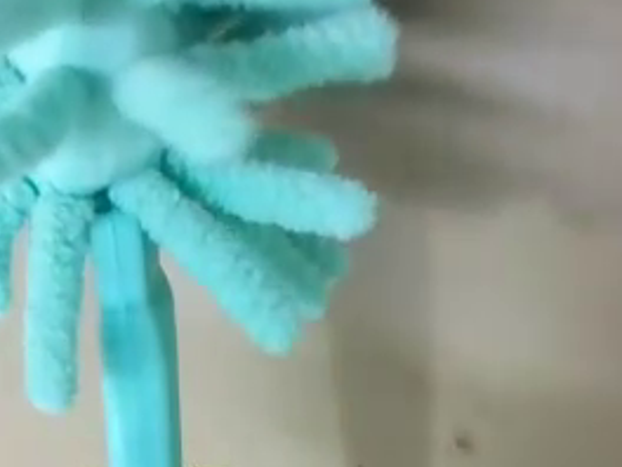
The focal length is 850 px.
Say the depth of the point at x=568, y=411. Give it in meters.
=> Maybe 0.178 meters.
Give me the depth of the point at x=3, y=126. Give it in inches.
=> Depth: 3.8 inches.
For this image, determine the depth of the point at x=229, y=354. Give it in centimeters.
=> Approximately 20.3 centimeters.
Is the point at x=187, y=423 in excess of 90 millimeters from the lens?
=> Yes.
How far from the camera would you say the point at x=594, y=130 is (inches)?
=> It's roughly 6.3 inches from the lens.
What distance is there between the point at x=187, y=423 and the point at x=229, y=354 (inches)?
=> Close to 1.0 inches.
